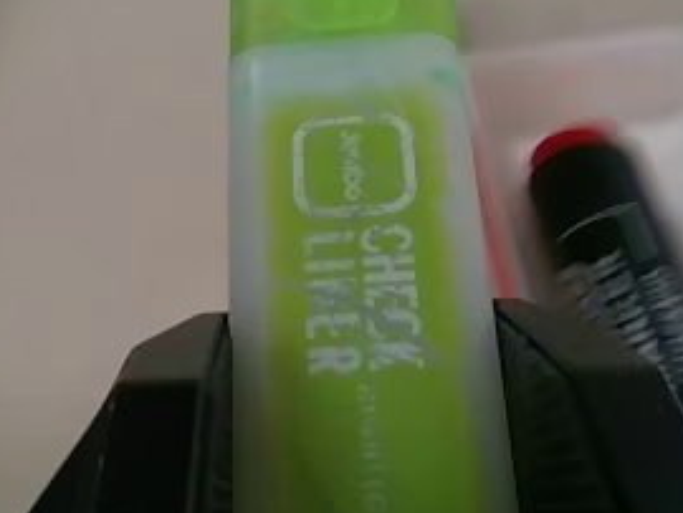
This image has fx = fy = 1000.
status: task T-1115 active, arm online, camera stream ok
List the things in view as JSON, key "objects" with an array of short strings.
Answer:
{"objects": ["green highlighter", "black marker-like object with a red end", "white tray-like surface", "black gripper fingers"]}
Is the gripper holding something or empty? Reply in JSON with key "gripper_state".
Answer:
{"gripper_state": "holding"}
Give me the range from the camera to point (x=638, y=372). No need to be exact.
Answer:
Approx. 8 cm.
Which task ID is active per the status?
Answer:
T-1115
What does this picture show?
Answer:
A close-up wrist-camera view of a green Check Liner highlighter between two black gripper fingers, with a black, red-ended marker-like object blurred off to the right.
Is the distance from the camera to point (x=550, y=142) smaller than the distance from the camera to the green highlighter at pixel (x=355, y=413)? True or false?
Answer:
False.
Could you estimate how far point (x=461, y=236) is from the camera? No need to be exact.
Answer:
Approx. 9 cm.
